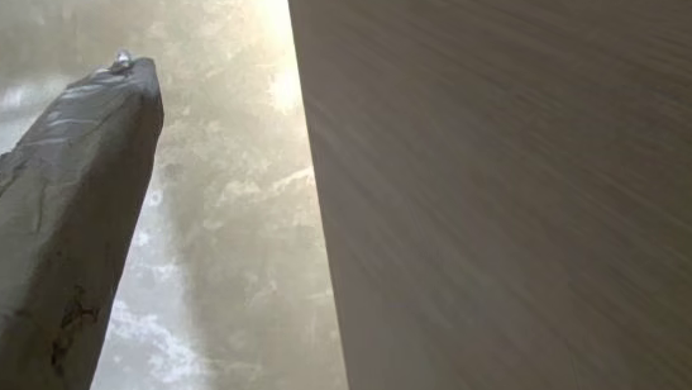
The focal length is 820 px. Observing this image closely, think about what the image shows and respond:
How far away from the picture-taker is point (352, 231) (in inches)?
12.11

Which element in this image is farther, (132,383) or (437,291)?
(132,383)

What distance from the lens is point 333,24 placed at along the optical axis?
27.0 cm

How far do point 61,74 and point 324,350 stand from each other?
0.342 m

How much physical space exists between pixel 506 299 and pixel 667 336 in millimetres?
59

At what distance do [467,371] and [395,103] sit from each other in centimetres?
8.1

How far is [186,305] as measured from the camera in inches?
26.75

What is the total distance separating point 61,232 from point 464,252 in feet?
0.476

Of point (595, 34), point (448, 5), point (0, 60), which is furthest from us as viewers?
point (0, 60)

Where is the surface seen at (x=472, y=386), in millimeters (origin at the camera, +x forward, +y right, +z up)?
(237, 37, -55)

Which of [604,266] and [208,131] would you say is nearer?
[604,266]

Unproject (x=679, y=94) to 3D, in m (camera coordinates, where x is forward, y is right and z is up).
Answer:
(0.127, 0.054, 0.016)

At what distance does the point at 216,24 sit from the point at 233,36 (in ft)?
0.049

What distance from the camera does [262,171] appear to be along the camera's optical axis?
65.6cm

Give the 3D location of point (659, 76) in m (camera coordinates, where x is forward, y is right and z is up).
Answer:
(0.131, 0.052, 0.020)

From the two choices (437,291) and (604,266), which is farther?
(437,291)

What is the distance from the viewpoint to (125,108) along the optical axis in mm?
109

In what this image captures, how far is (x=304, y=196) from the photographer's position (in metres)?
0.683

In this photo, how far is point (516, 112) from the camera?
17.5cm

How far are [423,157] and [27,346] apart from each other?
6.29 inches

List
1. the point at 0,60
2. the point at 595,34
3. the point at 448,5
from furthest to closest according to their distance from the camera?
the point at 0,60, the point at 448,5, the point at 595,34

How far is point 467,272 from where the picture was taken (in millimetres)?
220

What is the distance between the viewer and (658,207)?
0.457 feet
